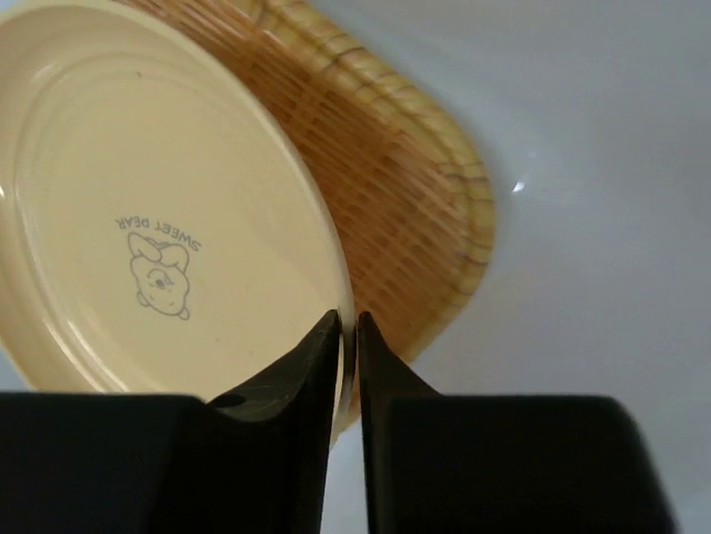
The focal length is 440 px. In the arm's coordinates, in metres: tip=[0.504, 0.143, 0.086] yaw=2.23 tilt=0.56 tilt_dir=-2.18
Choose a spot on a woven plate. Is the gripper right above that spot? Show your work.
Woven plate: at (400, 211)
Where the gripper would land: (373, 271)
Gap right in the picture ≈ 0.012 m
Gap up in the picture ≈ 0.029 m
Picture right, in the arm's axes = (cos(yaw), sin(yaw)) = (cos(2.23), sin(2.23)) = (-0.612, 0.790)
Picture up, in the arm's axes = (-sin(yaw), cos(yaw)) = (-0.790, -0.612)
Move = gap right × picture right + gap up × picture up = 0.012 × (-0.612, 0.790) + 0.029 × (-0.790, -0.612) = (-0.030, -0.008) m
Target = tip + move = (0.504, 0.143) + (-0.030, -0.008) = (0.474, 0.135) m
Distance to move = √((-0.030)² + (-0.008)²) = 0.031 m
Lined up (within 0.02 m)? 0.031 ≥ 0.02, so no
